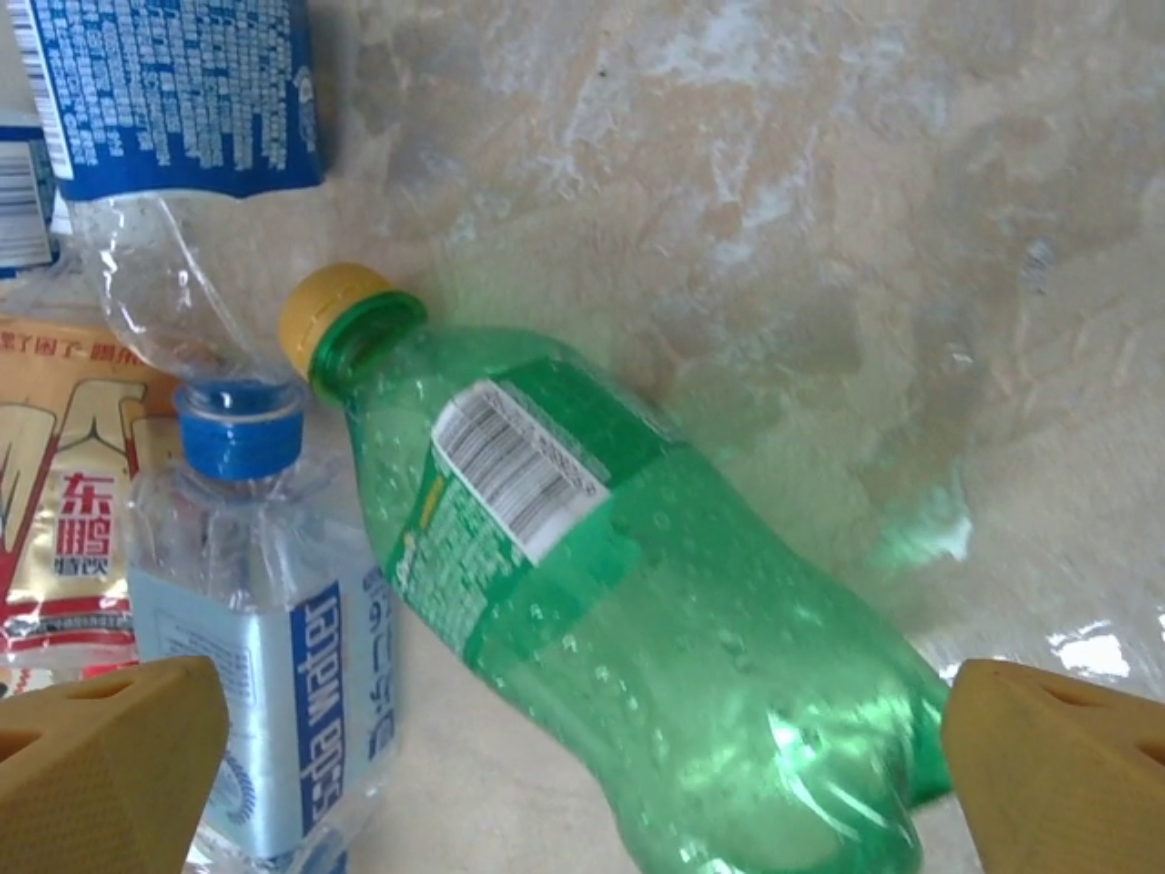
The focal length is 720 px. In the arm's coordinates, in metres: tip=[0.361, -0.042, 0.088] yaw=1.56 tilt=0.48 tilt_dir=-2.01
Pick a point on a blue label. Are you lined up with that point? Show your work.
Blue label: pixel (164, 95)
Going straight down, the gripper lands at: (640, 618)
Error right in the picture ≈ -0.095 m
Error up in the picture ≈ 0.083 m
Picture right, in the arm's axes = (cos(yaw), sin(yaw)) = (cos(1.56), sin(1.56)) = (0.011, 1.000)
Picture up, in the arm's axes = (-sin(yaw), cos(yaw)) = (-1.000, 0.011)
Move = error right × picture right + error up × picture up = -0.095 × (0.011, 1.000) + 0.083 × (-1.000, 0.011) = (-0.084, -0.094) m
Goal = tip + move = (0.361, -0.042) + (-0.084, -0.094) = (0.277, -0.136) m
Length of the move = √((-0.084)² + (-0.094)²) = 0.126 m
Lined up (within 0.02 m)? 0.126 ≥ 0.02, so no
